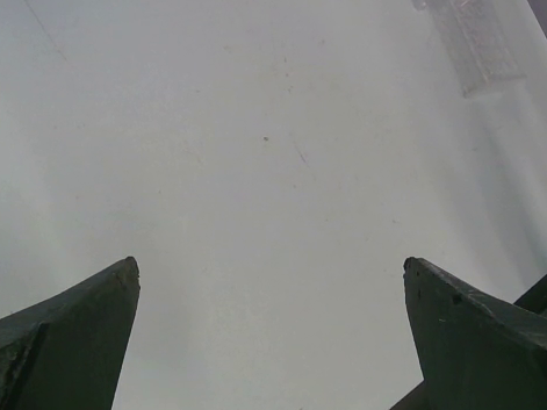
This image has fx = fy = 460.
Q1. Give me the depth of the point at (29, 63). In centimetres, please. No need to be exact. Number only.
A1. 31

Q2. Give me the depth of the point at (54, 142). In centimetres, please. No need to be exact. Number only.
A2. 31

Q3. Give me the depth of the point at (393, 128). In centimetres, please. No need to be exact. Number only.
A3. 46

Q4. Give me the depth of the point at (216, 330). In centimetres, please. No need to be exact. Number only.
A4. 32

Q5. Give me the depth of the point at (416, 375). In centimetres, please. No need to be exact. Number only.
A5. 39

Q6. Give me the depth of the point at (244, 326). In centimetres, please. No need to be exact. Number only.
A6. 33

